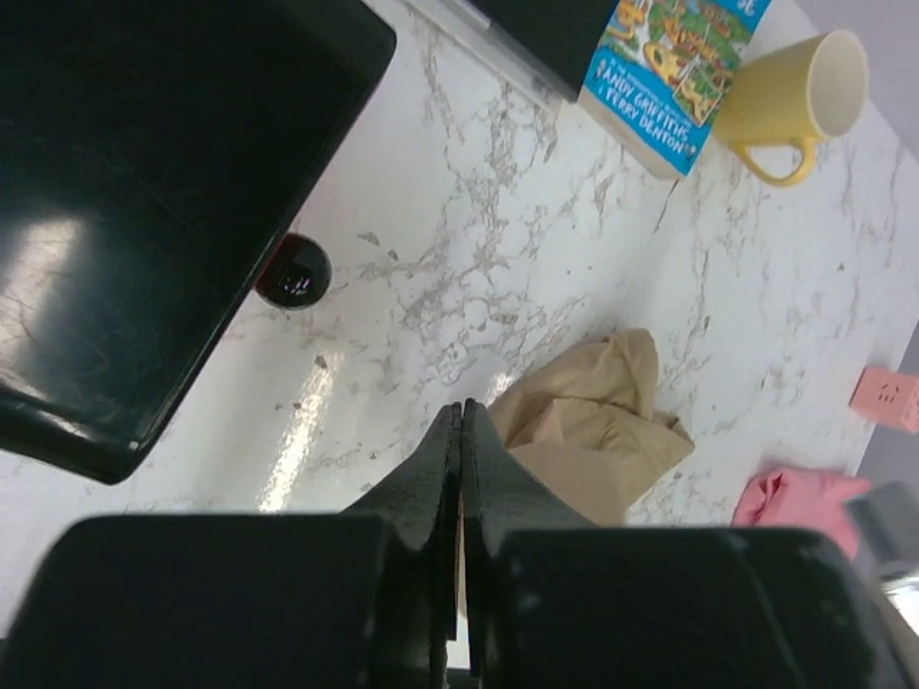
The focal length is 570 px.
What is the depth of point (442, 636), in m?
0.060
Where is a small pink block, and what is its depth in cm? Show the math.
Pixel: (885, 398)
Opposite edges: (882, 424), (894, 372)
Size in the image = √((894 - 882)² + (424 - 372)²) = 53 px
Real size ≈ 6.7 cm
Distance = focal length × real size / size in the image = 570 × 6.7 / 53 = 72.1 cm
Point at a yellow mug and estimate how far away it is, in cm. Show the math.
Pixel: (799, 96)
Opposite edges: (758, 59), (837, 135)
Size in the image = √((837 - 758)² + (135 - 59)²) = 110 px
Real size ≈ 9.0 cm
Distance = focal length × real size / size in the image = 570 × 9.0 / 110 = 46.6 cm
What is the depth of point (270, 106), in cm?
17.5
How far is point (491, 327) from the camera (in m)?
0.448
